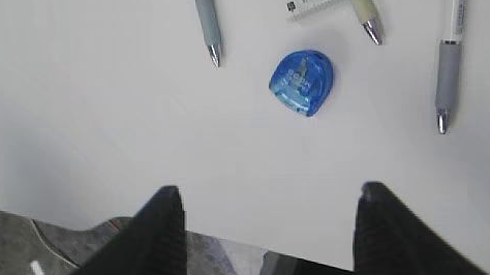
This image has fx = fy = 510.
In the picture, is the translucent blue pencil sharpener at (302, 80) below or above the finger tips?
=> Above.
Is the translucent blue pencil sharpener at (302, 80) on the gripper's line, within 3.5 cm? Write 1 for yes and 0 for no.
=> 0
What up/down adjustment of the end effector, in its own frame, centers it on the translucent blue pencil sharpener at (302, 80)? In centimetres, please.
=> Down 5.6 cm.
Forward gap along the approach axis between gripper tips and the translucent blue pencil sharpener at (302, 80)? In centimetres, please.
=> Approx. 20.2 cm.
